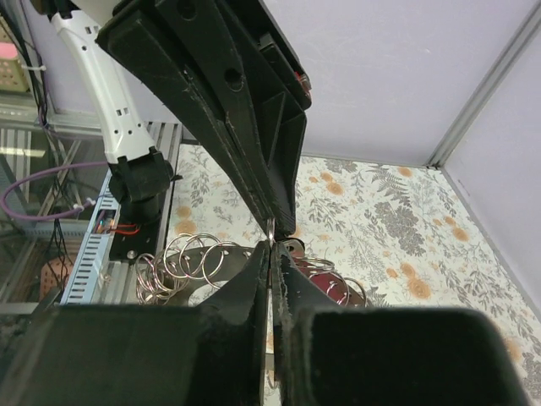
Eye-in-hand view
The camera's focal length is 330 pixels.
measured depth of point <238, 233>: 626 mm
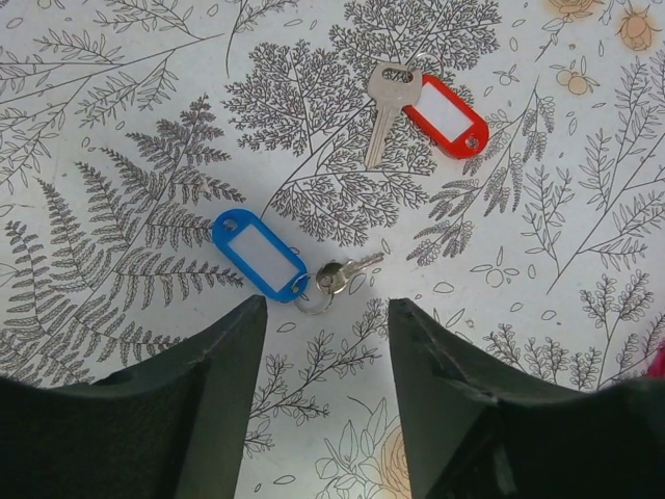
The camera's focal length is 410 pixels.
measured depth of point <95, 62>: 187 mm
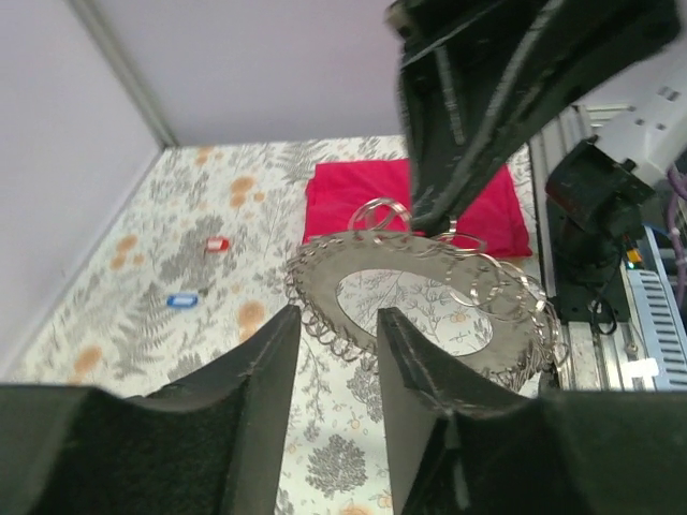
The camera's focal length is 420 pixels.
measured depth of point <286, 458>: 439 mm
